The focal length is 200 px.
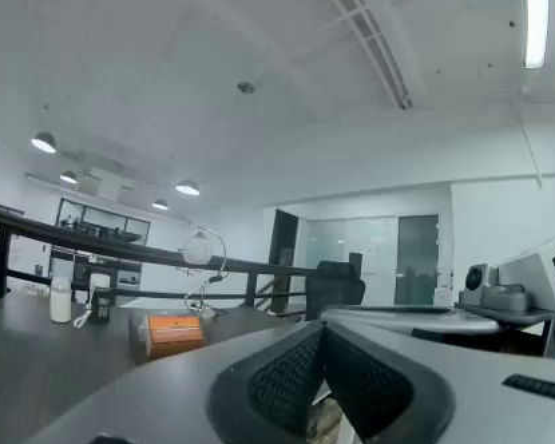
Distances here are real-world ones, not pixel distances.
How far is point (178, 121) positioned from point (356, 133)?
3378mm

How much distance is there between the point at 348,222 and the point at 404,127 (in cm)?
275.4

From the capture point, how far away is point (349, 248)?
4522mm

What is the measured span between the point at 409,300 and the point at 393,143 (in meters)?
3.004

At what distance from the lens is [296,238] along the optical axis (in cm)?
540.7

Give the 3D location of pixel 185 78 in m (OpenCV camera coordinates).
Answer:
(-1.557, -2.236, 2.801)

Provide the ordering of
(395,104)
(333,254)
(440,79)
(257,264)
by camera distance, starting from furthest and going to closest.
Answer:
1. (333,254)
2. (395,104)
3. (440,79)
4. (257,264)

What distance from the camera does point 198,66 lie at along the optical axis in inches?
101.46

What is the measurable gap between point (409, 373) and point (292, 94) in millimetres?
3504

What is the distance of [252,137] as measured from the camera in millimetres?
4084

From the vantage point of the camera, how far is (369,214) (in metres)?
4.301

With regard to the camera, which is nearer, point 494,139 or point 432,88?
point 494,139

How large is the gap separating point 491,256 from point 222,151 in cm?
519.1

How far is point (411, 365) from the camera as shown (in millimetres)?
51

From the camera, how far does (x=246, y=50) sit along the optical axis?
7.387 ft

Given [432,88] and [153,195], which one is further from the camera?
[153,195]

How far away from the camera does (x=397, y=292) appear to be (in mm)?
3473

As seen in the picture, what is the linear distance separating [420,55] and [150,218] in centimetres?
726.6

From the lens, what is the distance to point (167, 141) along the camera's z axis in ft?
14.135

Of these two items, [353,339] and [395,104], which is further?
[395,104]

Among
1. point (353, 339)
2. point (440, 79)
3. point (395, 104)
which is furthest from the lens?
point (395, 104)

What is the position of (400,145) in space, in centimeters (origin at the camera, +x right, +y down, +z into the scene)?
(165.8, -109.7, 234.2)

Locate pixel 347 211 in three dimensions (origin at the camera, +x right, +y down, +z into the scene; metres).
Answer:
(1.689, -0.252, 4.716)
